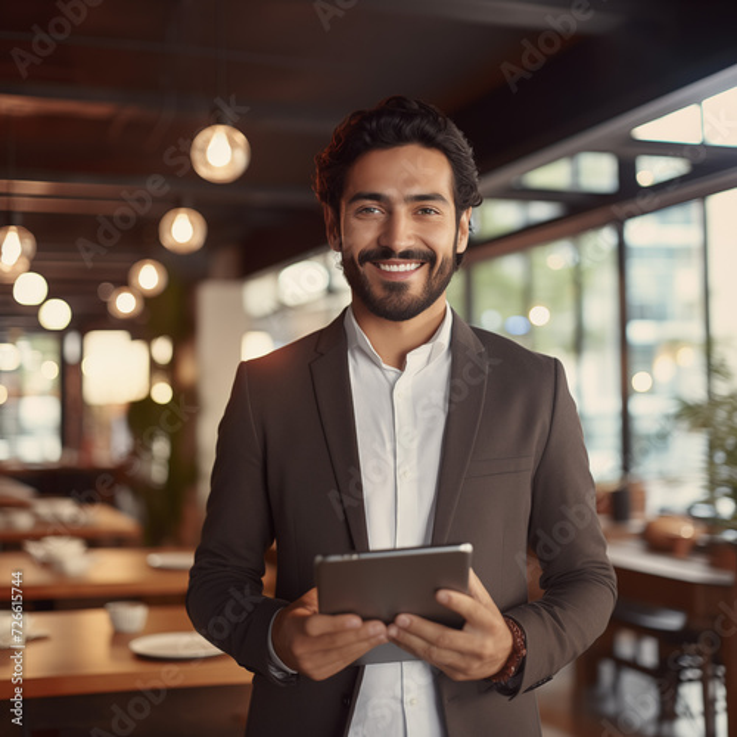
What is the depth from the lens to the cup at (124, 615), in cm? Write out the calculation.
Edge pixels: (105, 608), (148, 608)
Actual span across the view ≈ 13.2 cm
Span in the image = 148 - 105 = 43 px
Focal length ≈ 950 px
Depth = focal length × actual span / span in the image = 950 × 13.2 / 43 = 291.6 cm
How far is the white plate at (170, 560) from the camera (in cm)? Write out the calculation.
Edge pixels: (146, 559), (194, 561)
Actual span across the view ≈ 22.0 cm
Span in the image = √((194 - 146)² + (561 - 559)²) = 48 px
Depth = focal length × actual span / span in the image = 950 × 22.0 / 48 = 435.4 cm
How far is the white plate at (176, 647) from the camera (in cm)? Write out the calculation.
Edge pixels: (129, 649), (212, 644)
Actual span across the view ≈ 23.7 cm
Span in the image = √((212 - 129)² + (649 - 644)²) = 83 px
Depth = focal length × actual span / span in the image = 950 × 23.7 / 83 = 271.3 cm
